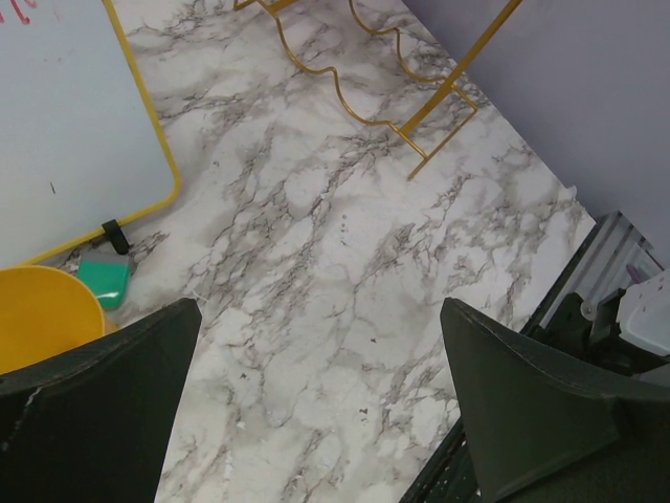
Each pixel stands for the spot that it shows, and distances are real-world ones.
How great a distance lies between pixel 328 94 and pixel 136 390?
21.24 inches

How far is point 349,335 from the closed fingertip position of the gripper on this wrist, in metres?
0.332

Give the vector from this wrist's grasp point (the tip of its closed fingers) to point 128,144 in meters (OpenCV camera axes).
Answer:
(-0.183, -0.120, 0.219)

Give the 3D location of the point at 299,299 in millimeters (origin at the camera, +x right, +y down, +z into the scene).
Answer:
(-44, 48, 466)

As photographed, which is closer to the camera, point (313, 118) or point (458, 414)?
point (458, 414)

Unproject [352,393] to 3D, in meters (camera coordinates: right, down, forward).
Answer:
(0.015, 0.151, 0.453)

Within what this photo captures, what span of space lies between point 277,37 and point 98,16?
30.7 centimetres

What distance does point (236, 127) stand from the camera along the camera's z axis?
507 mm

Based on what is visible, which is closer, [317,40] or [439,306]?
[439,306]

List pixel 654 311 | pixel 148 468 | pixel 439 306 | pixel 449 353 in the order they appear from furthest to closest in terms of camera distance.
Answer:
1. pixel 439 306
2. pixel 654 311
3. pixel 449 353
4. pixel 148 468

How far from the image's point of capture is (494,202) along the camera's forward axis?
622 mm

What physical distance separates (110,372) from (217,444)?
344 mm

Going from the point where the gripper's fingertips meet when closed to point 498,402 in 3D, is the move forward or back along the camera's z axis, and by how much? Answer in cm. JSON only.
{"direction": "back", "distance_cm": 5.1}

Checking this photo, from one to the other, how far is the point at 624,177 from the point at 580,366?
0.731m

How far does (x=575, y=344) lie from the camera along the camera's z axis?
0.511 metres

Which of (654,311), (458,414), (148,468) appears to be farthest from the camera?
(458,414)

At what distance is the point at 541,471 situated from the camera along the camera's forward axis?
78mm

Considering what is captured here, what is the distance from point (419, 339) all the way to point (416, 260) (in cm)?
10.2

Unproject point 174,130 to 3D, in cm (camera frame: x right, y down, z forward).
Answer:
(-19.2, -14.7, 47.7)

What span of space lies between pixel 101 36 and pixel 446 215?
444 mm

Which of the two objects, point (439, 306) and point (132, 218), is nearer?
point (132, 218)

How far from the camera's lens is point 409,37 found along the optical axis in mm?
673

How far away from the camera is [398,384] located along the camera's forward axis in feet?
1.560

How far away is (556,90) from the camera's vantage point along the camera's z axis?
0.652 m

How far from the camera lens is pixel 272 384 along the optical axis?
16.81 inches

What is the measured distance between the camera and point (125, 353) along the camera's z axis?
0.098 metres

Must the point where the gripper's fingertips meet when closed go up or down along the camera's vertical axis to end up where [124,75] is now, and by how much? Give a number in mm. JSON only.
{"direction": "up", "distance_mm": 171}
